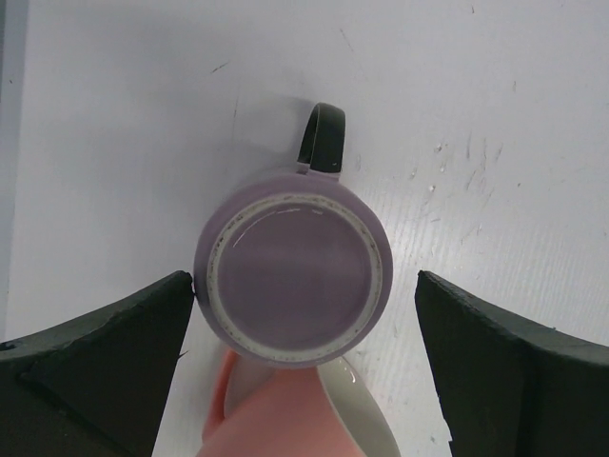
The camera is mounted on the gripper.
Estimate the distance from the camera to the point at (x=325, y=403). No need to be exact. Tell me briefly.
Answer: Depth: 18 cm.
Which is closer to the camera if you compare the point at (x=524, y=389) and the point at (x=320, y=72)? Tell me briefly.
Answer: The point at (x=524, y=389) is nearer the lens.
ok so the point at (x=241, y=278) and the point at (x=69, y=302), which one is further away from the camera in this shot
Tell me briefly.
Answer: I think the point at (x=69, y=302).
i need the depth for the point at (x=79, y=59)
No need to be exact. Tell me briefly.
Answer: Its depth is about 21 cm.
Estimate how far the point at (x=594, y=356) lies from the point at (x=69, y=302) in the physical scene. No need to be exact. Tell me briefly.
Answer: Approximately 26 cm.
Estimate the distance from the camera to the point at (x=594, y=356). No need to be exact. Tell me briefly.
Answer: That's 6 cm.
